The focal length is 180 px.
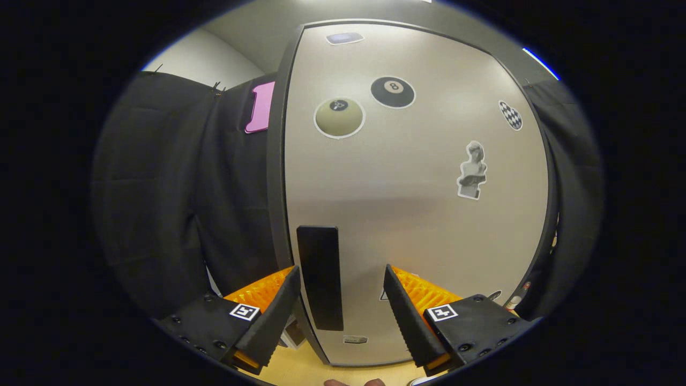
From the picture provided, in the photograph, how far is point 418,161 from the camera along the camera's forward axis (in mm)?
141

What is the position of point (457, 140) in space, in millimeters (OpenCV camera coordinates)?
(107, -67, 137)

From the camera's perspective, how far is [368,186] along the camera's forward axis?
0.144 metres

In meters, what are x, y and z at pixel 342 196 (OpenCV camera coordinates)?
(-0.004, -0.003, 0.146)

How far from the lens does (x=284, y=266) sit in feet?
0.489

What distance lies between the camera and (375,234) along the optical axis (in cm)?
14.9

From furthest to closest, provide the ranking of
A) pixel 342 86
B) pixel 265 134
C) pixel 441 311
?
pixel 265 134 → pixel 342 86 → pixel 441 311

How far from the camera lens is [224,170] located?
66.2cm

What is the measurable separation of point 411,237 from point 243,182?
72.4 centimetres

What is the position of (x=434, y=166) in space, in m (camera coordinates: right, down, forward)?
(0.077, -0.034, 0.141)

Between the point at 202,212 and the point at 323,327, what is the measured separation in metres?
0.898

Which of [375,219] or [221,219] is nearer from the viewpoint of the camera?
[375,219]

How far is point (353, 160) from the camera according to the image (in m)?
0.143

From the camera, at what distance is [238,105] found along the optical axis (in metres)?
0.646

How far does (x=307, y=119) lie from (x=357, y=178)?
0.076 meters

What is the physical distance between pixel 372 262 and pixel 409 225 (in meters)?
0.051

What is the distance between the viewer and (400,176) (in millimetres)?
143

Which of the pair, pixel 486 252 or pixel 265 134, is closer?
pixel 486 252

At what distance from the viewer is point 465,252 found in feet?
0.490

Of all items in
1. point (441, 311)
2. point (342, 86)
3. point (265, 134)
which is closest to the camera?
point (441, 311)

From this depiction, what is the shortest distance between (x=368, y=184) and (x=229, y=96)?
3.575ft

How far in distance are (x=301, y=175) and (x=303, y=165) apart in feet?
0.033

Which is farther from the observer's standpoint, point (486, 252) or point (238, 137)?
point (238, 137)
